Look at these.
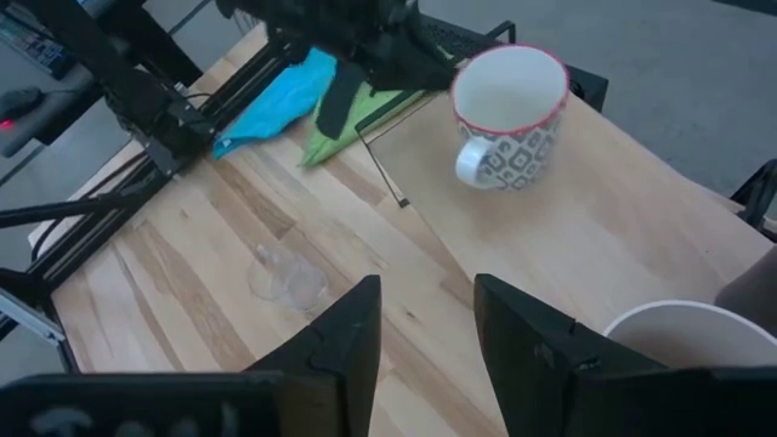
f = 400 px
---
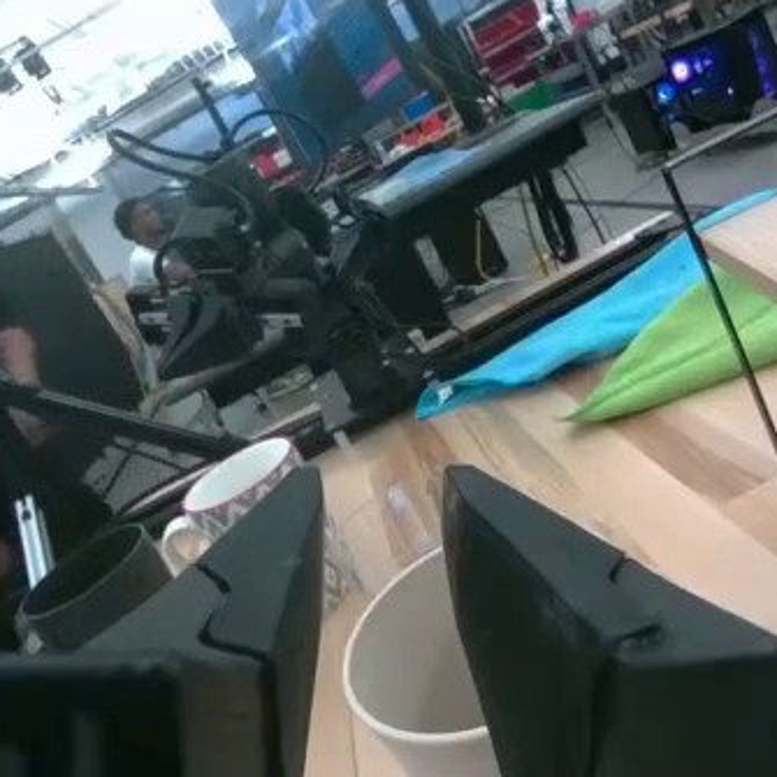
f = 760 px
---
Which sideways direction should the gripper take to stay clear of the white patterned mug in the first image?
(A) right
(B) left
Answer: B
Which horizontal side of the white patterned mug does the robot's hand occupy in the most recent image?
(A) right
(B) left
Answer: A
